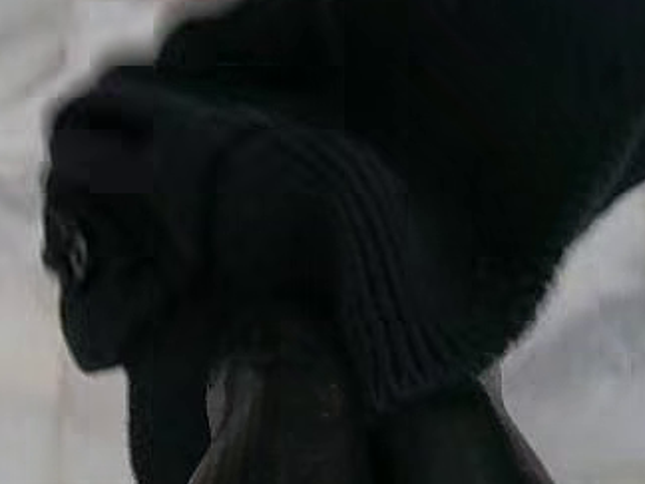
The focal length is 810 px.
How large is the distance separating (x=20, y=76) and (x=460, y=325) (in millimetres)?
882

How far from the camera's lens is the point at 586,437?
0.770 m

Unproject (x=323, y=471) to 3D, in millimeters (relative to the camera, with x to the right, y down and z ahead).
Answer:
(0, 17, 59)

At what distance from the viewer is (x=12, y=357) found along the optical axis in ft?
2.440

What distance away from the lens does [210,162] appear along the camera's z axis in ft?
0.324

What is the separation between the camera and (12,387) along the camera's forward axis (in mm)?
731

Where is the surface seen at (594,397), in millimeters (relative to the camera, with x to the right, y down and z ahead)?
(266, 153, 789)

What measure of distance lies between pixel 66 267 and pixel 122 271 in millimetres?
27

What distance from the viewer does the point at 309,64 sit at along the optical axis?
0.347 feet

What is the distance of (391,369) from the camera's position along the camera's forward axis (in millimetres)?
67

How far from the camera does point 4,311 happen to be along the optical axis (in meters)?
0.762

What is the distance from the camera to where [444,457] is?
0.061m

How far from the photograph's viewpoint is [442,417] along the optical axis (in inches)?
2.49

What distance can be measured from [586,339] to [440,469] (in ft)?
2.630

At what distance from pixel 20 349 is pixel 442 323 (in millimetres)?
747

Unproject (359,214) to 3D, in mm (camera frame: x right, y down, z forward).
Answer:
(3, -3, 77)
